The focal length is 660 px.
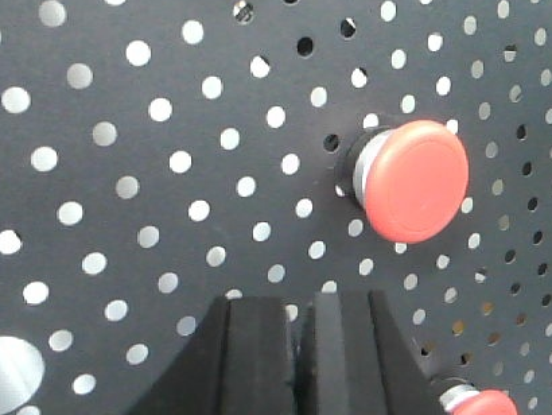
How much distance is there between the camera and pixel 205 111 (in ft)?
0.641

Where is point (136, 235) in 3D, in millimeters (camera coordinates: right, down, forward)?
(-41, 8, 196)

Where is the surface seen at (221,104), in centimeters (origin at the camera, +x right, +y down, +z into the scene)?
(-1.6, -3.1, 19.7)

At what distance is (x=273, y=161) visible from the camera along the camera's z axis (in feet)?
0.694

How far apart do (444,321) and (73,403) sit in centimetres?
14.6

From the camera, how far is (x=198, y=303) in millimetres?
212

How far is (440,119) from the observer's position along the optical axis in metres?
0.239

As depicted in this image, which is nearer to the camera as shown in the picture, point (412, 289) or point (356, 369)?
point (356, 369)

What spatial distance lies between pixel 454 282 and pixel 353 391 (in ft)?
0.636

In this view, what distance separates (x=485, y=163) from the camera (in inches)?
10.09

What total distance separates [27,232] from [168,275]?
0.043m

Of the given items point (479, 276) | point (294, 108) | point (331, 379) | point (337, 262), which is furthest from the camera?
point (479, 276)

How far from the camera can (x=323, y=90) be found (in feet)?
0.697

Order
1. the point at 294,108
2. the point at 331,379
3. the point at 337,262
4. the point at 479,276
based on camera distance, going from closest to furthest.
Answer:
the point at 331,379 → the point at 294,108 → the point at 337,262 → the point at 479,276

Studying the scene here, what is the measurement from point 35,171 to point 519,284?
0.209 metres

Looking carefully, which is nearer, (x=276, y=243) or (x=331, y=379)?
(x=331, y=379)

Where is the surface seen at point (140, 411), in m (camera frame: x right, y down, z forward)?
(-0.016, 0.023, 0.079)

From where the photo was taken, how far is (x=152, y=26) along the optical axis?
0.181 meters

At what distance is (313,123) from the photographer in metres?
0.214

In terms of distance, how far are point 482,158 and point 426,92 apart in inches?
1.62

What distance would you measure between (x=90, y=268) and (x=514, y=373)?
0.208 meters

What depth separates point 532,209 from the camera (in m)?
0.281
